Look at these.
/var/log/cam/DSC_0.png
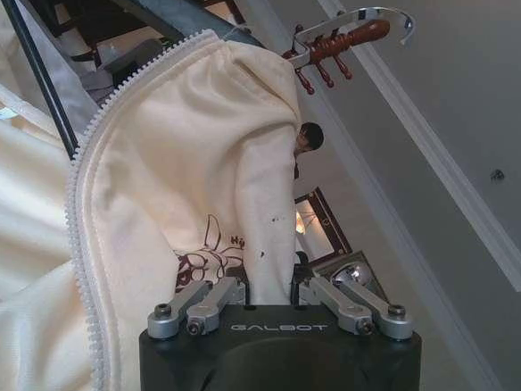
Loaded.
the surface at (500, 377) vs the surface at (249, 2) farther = the surface at (249, 2)
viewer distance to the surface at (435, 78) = 8.4 ft
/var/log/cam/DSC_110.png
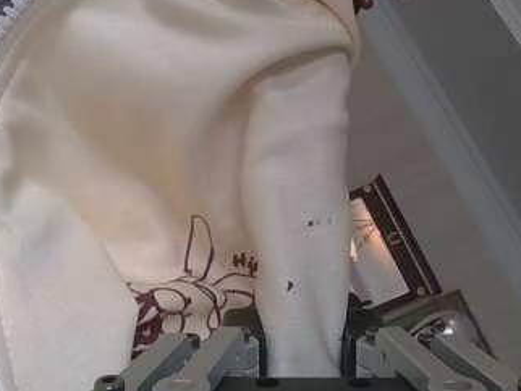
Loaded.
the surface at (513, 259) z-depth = 11.6 ft
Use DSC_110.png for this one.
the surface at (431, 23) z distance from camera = 12.0 ft
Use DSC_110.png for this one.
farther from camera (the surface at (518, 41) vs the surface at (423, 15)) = the surface at (423, 15)
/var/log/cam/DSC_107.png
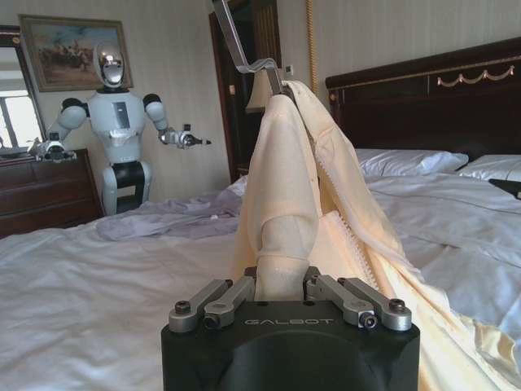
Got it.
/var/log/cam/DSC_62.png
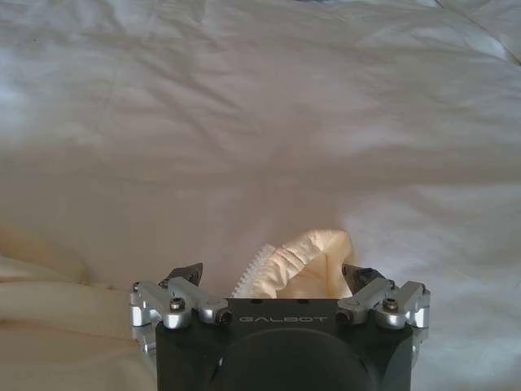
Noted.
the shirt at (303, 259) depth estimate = 0.7 ft
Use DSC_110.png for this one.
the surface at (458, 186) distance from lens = 12.2 ft
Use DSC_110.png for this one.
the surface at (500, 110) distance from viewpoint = 10.9 ft
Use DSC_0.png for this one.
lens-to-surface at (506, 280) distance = 8.2 ft
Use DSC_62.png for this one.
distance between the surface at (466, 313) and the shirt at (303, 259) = 0.4 ft
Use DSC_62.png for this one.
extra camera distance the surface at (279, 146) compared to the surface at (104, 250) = 0.4 ft
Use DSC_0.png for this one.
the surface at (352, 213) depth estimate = 12.0 ft
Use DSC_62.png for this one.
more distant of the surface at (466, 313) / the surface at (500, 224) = the surface at (500, 224)
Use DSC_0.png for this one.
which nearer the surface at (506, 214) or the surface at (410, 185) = the surface at (506, 214)
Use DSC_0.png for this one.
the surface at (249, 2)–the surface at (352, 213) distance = 10.5 ft
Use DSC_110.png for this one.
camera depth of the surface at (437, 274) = 11.6 ft
